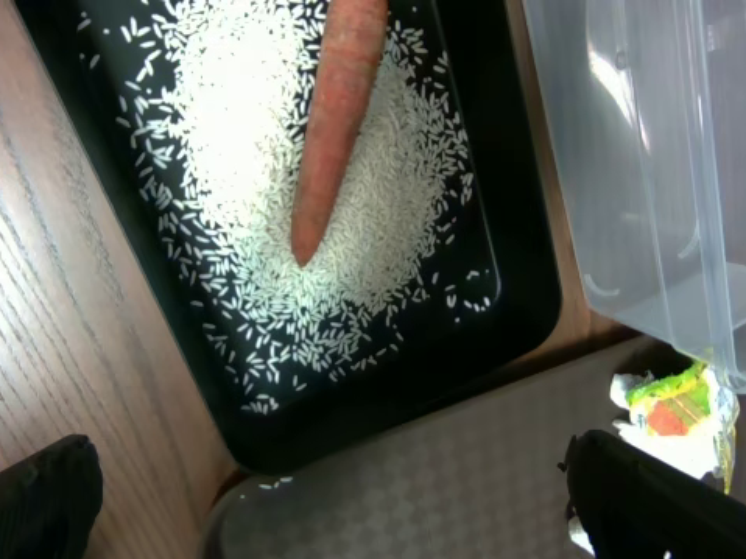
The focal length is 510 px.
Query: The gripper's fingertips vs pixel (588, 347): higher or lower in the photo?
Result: The gripper's fingertips are lower in the photo.
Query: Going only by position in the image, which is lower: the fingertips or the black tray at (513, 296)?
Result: In the image, the fingertips appear lower than the black tray at (513, 296).
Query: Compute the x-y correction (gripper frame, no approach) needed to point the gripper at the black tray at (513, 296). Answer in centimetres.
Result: Move the gripper 10.6 cm to the right and 6.5 cm down.
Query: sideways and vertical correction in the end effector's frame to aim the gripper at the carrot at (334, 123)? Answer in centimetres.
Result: The in-plane displacement from the gripper axis to the carrot at (334, 123) amounts to 0.1 cm to the right and 3.6 cm up.
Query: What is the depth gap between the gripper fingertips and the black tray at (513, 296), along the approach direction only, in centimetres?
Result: 19.1 cm more.
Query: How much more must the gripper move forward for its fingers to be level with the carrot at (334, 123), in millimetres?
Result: Close to 166 mm.
